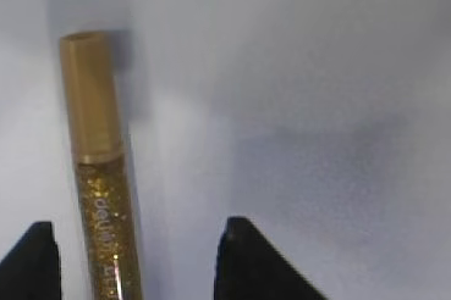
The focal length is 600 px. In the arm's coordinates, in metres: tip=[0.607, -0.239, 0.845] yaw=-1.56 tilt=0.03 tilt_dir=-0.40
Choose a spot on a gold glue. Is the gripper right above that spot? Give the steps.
Gold glue: at (108, 245)
Going straight down, the gripper lands at: (130, 148)
Offset right in the image ≈ -0.006 m
Offset up in the image ≈ -0.025 m
Image right, in the arm's axes = (cos(yaw), sin(yaw)) = (cos(-1.56), sin(-1.56)) = (0.011, -1.000)
Image up, in the arm's axes = (-sin(yaw), cos(yaw)) = (1.000, 0.011)
Move = offset right × image right + offset up × image up = -0.006 × (0.011, -1.000) + (-0.025) × (1.000, 0.011) = (-0.025, 0.006) m
Goal = tip + move = (0.607, -0.239) + (-0.025, 0.006) = (0.582, -0.233) m
Distance to move = √((-0.025)² + 0.006²) = 0.026 m
Lined up (within 0.02 m)? 0.026 ≥ 0.02, so no
